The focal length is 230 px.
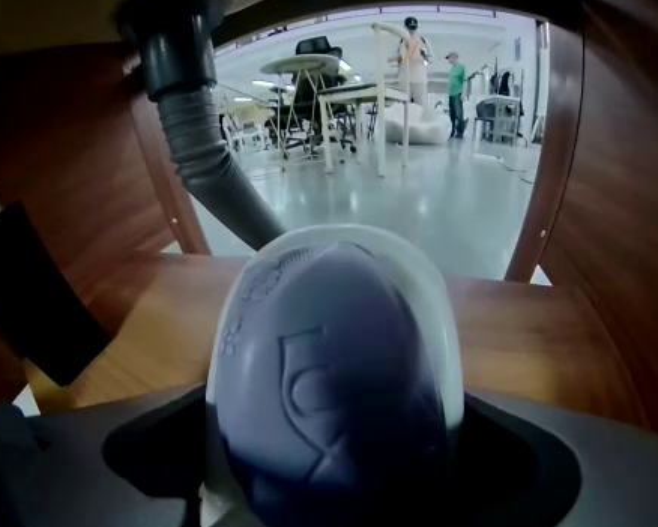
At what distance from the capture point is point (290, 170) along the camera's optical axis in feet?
4.94

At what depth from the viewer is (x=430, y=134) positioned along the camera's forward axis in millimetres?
2316

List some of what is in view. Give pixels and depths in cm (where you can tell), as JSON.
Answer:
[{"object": "grey drain pipe", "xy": [205, 143], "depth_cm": 11.0}, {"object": "wooden cabinet floor", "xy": [564, 338]}, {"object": "bluish-purple domed lid", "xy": [329, 338], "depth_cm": 7.8}]

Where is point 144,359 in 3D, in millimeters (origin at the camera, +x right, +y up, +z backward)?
(-140, -71, -137)

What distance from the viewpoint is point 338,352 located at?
0.07 metres

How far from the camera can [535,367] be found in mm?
101

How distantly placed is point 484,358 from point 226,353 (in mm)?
141

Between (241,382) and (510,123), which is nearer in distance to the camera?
(241,382)

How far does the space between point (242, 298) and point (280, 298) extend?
0.02m

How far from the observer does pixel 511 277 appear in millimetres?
269

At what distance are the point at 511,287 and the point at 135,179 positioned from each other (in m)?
0.50

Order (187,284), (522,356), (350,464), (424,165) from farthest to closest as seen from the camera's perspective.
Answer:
1. (424,165)
2. (187,284)
3. (522,356)
4. (350,464)

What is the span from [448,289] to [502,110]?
15.084 feet

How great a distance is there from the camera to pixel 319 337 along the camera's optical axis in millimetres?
78

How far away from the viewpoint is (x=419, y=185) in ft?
3.22

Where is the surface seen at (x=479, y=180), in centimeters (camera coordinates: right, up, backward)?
(77.2, 43.4, -101.7)

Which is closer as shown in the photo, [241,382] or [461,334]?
[241,382]

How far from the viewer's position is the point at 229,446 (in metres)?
0.07
